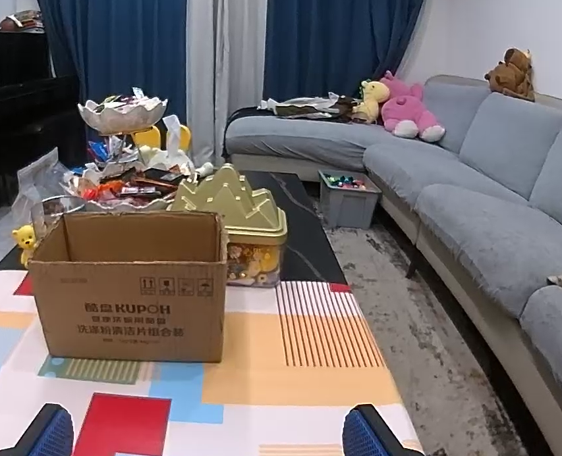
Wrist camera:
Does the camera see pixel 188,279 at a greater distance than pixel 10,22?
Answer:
No.
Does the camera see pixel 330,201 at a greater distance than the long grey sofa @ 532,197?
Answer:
Yes.
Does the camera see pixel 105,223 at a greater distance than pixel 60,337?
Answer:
Yes.
